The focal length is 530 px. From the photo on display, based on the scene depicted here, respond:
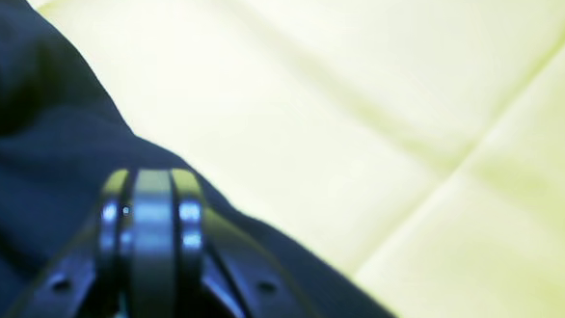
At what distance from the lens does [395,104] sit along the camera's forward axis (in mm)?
369

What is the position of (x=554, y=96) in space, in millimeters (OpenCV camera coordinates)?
(176, -38, 413)

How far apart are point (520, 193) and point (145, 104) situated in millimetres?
235

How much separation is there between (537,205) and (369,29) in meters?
0.155

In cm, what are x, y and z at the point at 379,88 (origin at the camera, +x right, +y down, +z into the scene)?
(5.8, -4.4, 37.3)

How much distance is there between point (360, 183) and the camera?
33.2cm

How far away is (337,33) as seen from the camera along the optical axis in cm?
38.8

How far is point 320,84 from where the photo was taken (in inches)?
14.21

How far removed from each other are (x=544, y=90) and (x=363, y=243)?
184mm

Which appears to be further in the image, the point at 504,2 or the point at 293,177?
the point at 504,2

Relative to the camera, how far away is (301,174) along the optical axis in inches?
12.71

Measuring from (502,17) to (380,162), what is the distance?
6.54 inches

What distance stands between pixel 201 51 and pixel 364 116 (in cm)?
11.1

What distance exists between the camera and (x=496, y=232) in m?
0.344

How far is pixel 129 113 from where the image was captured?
31.0cm

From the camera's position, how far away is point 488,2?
0.441m

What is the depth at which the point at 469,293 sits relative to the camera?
31.9cm

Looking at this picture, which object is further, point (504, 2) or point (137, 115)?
point (504, 2)

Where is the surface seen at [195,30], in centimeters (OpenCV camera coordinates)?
(-5.9, -8.4, 35.6)

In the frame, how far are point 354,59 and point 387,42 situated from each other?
0.030 meters
